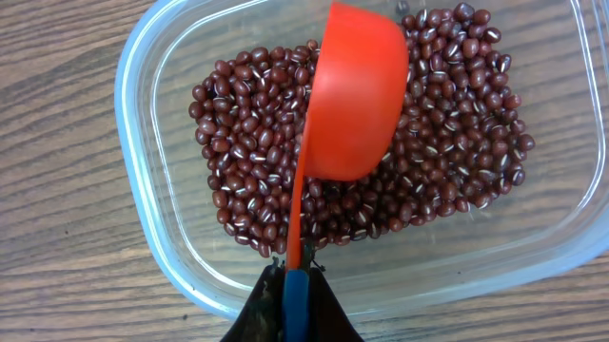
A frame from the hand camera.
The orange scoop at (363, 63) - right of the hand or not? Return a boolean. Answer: True
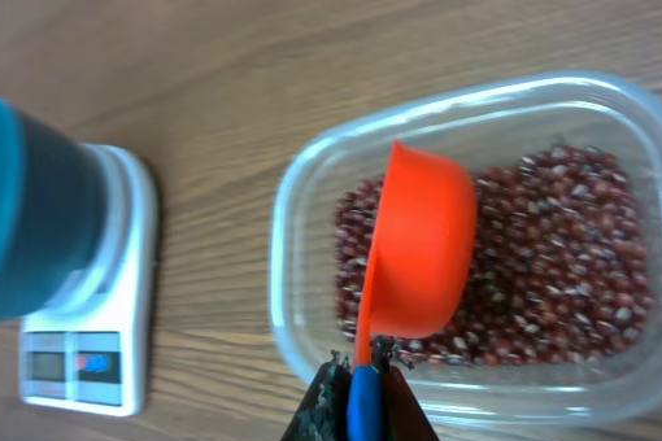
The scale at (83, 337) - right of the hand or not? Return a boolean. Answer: False
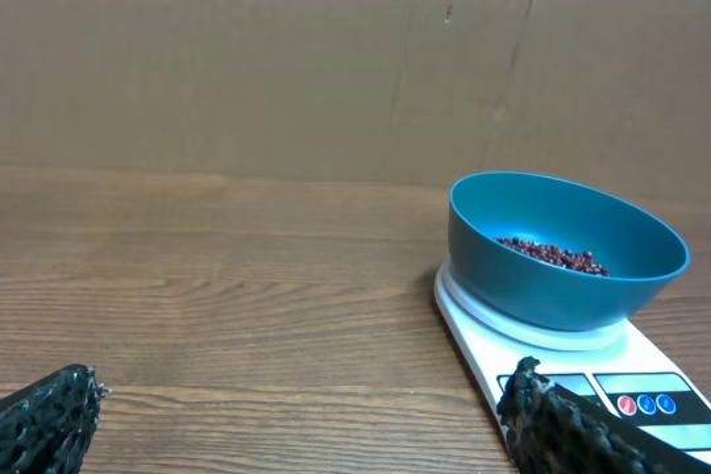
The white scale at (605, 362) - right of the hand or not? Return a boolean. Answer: True
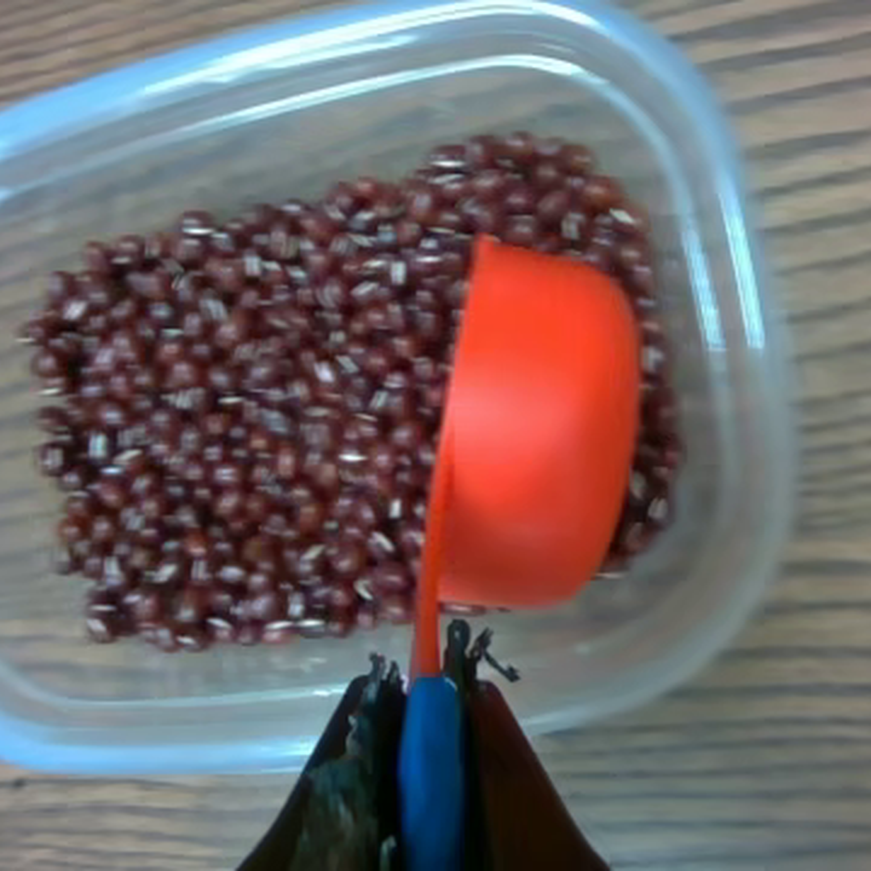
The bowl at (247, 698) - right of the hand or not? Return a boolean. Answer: False
